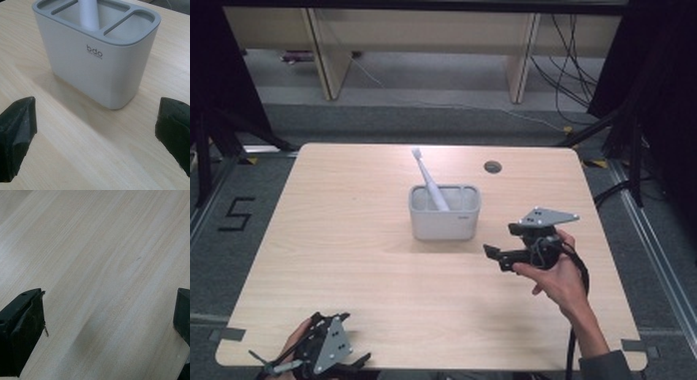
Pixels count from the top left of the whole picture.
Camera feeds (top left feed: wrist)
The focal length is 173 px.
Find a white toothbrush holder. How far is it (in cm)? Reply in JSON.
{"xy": [99, 59], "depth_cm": 17.8}
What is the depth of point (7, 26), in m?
0.409
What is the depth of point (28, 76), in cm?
30.0
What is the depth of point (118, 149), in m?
0.211
